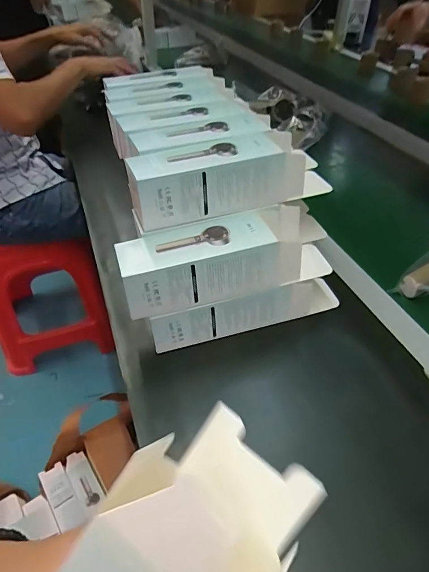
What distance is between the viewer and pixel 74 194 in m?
1.009

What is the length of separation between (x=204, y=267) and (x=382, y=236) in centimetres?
199.0

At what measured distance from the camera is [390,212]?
2056 millimetres

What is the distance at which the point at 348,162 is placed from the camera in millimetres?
1930

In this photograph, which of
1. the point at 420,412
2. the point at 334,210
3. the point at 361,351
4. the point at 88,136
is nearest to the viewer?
the point at 420,412

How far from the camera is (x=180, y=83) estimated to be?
60.1 cm

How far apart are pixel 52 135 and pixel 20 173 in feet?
0.529

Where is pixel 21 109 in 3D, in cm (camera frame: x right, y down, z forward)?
(-42.5, -38.9, 86.6)

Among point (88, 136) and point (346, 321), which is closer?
point (346, 321)

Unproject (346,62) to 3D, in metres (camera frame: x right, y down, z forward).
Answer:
(0.527, -0.894, 1.572)

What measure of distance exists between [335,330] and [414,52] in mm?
1262

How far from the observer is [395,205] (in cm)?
202.6

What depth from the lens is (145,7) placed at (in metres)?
1.111

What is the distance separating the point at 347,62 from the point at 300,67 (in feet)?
0.613

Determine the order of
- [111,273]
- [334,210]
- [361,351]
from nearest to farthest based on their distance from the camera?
[361,351] < [111,273] < [334,210]

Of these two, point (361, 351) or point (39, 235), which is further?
point (39, 235)

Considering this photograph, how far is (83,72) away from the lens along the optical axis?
0.926 meters

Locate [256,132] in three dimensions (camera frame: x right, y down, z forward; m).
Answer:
(0.047, -0.174, 0.447)

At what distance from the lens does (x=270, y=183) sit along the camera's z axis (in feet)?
1.425

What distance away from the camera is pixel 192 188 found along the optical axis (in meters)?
0.400

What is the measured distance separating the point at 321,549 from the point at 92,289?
3.317 ft

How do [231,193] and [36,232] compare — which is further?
[36,232]

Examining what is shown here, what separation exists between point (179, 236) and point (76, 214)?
0.675m
